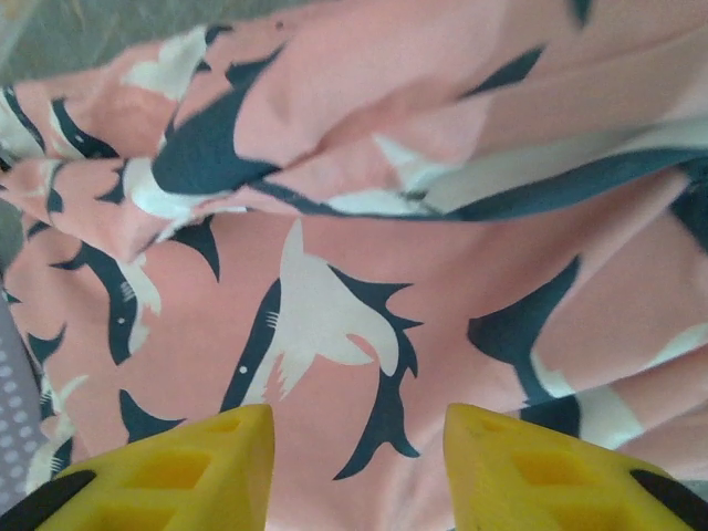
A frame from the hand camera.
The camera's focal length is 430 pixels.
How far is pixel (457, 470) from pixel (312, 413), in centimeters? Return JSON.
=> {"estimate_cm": 12.5}
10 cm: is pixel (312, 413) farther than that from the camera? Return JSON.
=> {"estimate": true}
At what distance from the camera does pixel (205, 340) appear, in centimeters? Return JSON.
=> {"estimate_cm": 24.3}
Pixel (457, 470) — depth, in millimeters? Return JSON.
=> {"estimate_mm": 82}
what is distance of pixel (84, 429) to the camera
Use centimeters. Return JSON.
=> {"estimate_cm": 24.7}
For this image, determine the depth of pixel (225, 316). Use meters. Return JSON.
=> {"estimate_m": 0.238}
